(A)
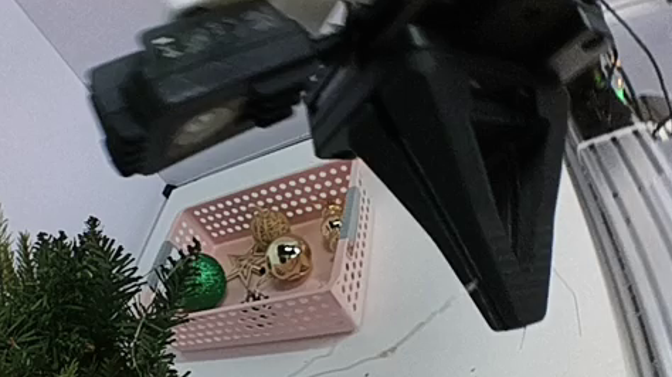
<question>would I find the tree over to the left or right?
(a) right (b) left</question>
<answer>b</answer>
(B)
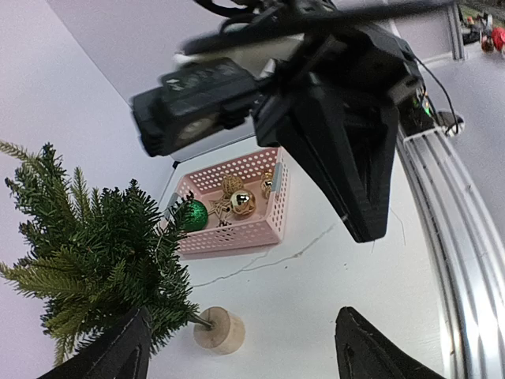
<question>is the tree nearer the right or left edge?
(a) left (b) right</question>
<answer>a</answer>
